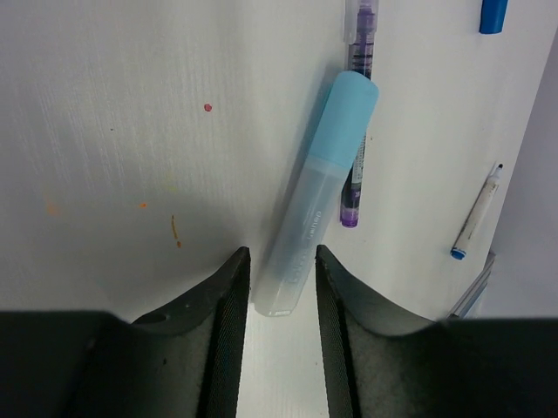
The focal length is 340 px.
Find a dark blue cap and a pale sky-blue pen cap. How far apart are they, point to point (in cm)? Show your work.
Dark blue cap: pixel (494, 14), depth: about 25.4 cm
Pale sky-blue pen cap: pixel (344, 118), depth: about 14.9 cm
Difference in the image plane: about 17.0 cm
Depth difference = 25.4 - 14.9 = 10.5 cm
Distance = sqrt(difference in the image plane^2 + depth difference^2) = sqrt(17.0^2 + 10.5^2) = 20.0 cm
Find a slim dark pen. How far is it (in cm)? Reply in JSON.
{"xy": [351, 195], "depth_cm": 18.9}
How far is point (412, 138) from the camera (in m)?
0.24
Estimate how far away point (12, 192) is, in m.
0.08
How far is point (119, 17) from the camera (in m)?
0.09
